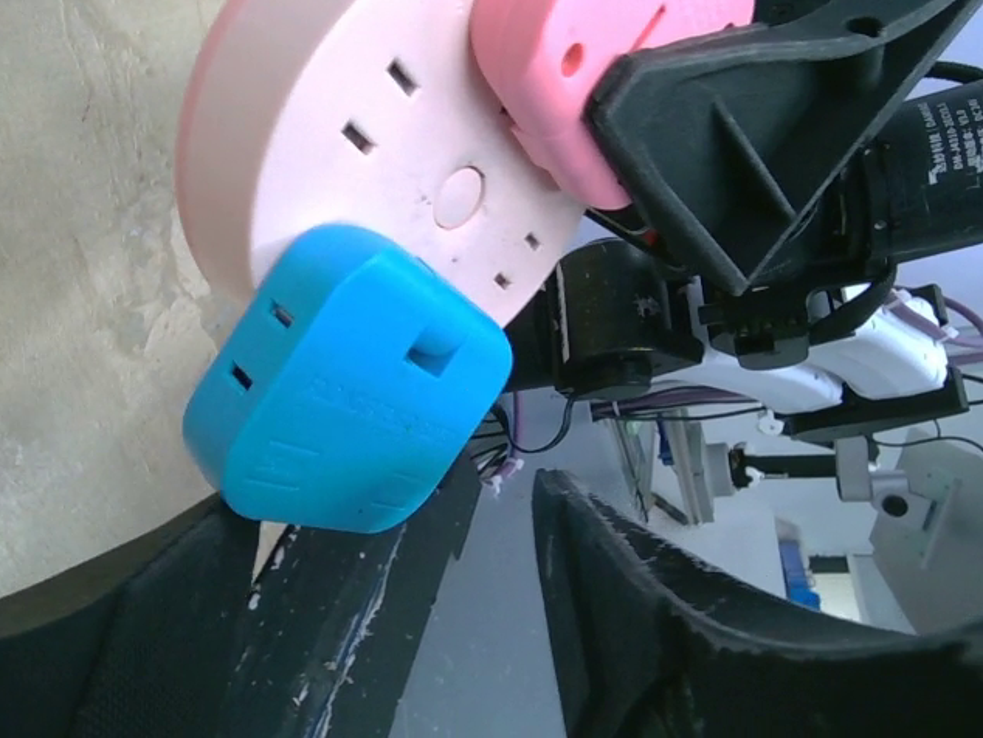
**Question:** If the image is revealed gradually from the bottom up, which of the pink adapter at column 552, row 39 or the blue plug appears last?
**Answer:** The pink adapter.

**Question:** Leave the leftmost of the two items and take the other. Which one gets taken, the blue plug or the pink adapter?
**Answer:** The pink adapter.

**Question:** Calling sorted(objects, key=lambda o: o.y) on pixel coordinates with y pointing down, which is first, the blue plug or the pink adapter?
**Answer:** The pink adapter.

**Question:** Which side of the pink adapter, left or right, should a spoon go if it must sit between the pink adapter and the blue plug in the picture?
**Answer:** Left.

